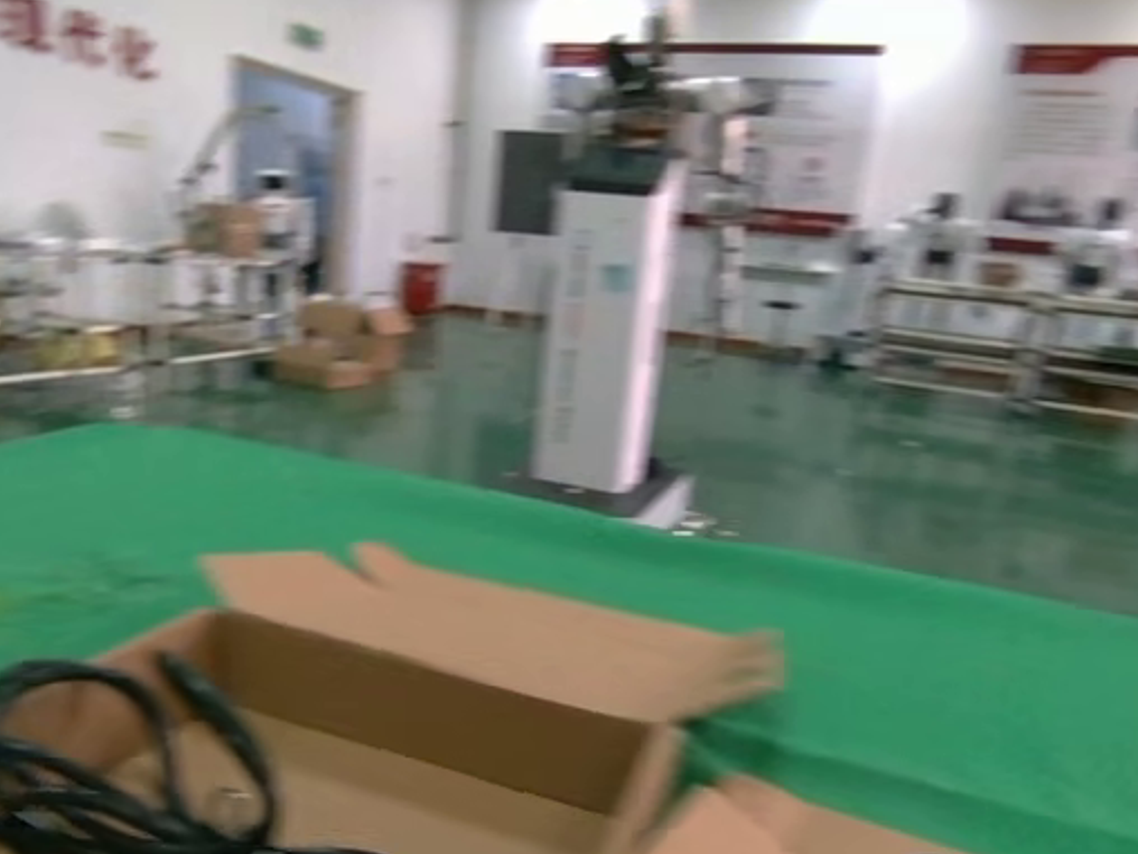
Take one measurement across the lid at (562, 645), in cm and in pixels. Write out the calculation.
Physical span ≈ 30.9 cm
Opposite edges: (207, 562), (759, 692)
Apparent span = √((759 − 207)² + (692 − 562)²) = 567 px
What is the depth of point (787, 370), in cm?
647.9
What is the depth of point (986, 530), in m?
3.536
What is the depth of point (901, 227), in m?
5.961
